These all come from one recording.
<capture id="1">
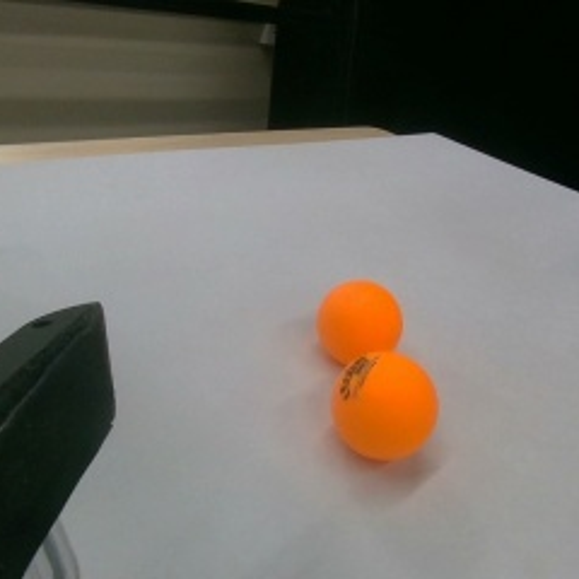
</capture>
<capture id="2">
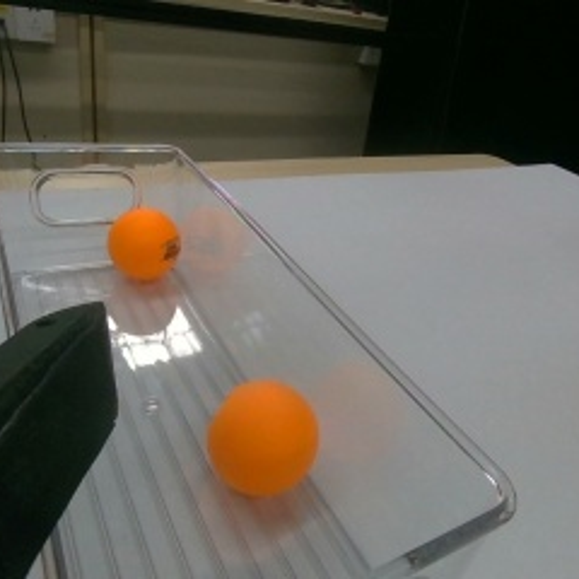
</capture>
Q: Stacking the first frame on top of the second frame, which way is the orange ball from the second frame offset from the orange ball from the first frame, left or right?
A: Left
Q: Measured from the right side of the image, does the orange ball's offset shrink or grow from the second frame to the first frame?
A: Shrink
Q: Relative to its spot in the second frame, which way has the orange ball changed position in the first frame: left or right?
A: Right
